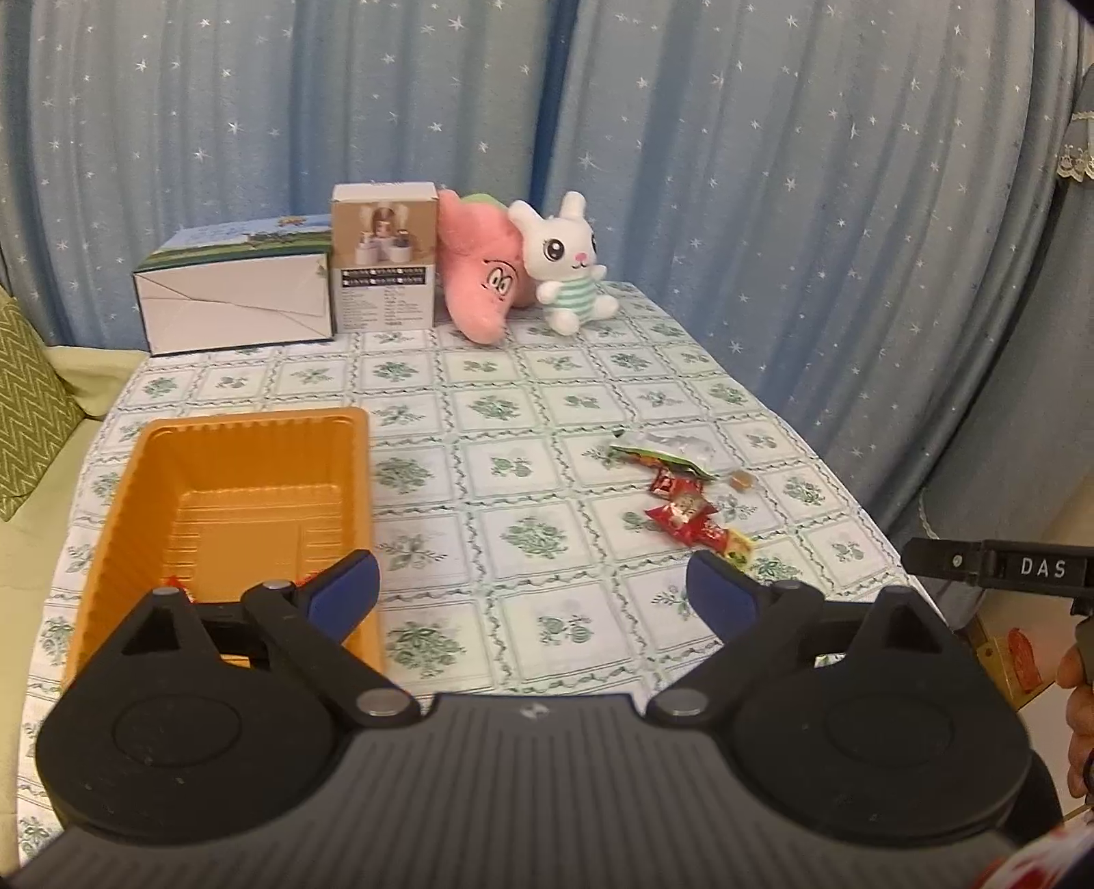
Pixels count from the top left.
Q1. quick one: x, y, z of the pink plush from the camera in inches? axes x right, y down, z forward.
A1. (-2.8, -9.7, 25.6)

